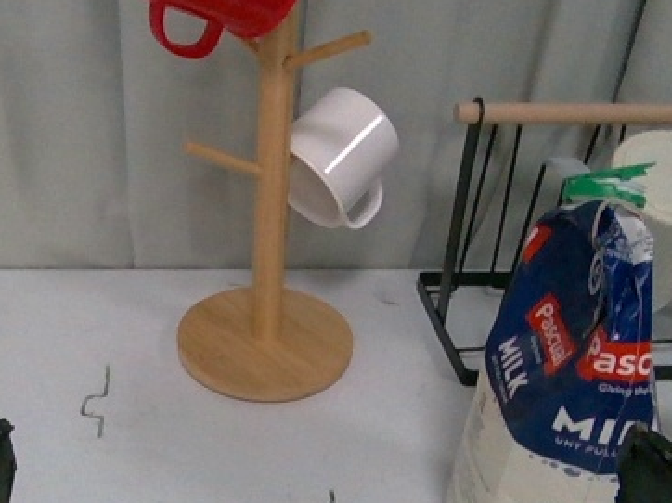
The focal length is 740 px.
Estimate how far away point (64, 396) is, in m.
0.494
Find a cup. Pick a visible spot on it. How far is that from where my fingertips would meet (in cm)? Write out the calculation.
Where the fingertips would meet: at (298, 429), depth ≈ 10.2 cm
Cup: at (342, 141), depth ≈ 47.0 cm
Forward = object depth - fingertip depth = 47.0 - 10.2 = 36.8 cm
Right of the fingertips ≈ 6.0 cm
Down from the fingertips ≈ -10.5 cm
Distance = sqrt(forward^2 + right^2 + down^2) = sqrt(36.8^2 + 6.0^2 + (-10.5)^2) = 38.7 cm
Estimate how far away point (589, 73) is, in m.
0.527
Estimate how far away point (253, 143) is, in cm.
54.2
